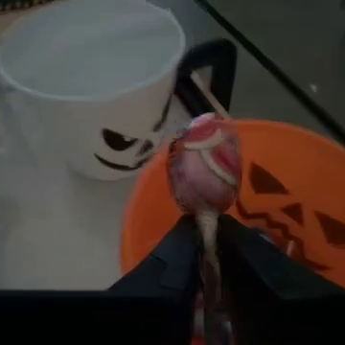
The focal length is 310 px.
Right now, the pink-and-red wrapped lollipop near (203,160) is 0.026 m from the gripper tips.
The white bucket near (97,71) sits 0.247 m from the gripper's fingertips.
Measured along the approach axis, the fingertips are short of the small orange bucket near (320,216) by 0.091 m.
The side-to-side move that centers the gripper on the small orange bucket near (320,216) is 0.085 m right.
